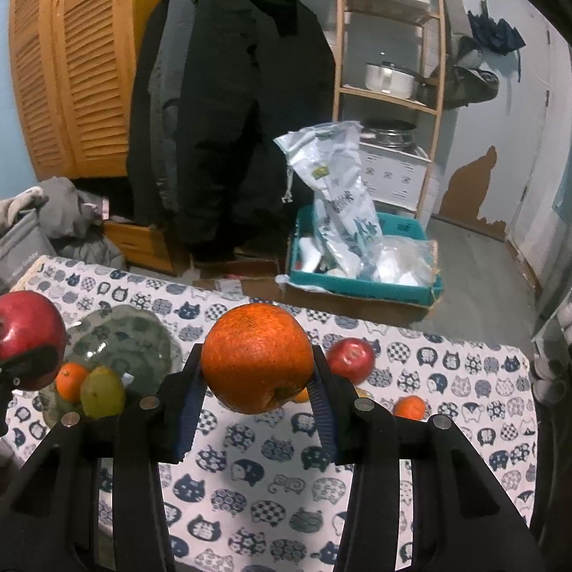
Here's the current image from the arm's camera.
Question: Which side should I shove the green plate at pixel column 122, row 338 from, right or left, so it slides out of the frame across the closer side edge?
Answer: right

Question: Suppose a tracker confused the two and placed the orange at pixel column 256, row 352 at the red apple at pixel column 351, row 356's location. In the image, is its error toward the right or left?
Answer: right

Question: Suppose both were swapped for identical balls at the same spots. Which ball would appear larger, the orange at pixel column 256, row 352 or the red apple at pixel column 351, row 356?
Answer: the orange

